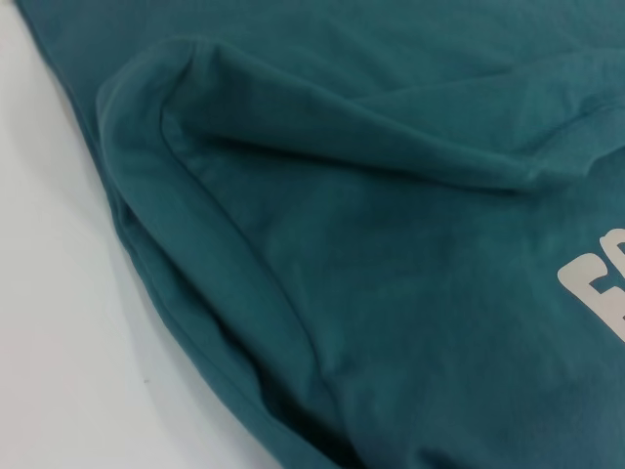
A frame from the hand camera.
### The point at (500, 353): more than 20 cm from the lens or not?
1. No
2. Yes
2.

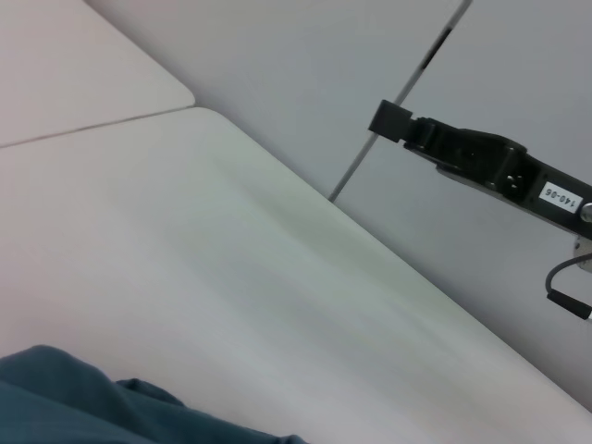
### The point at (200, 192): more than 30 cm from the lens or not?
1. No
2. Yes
2.

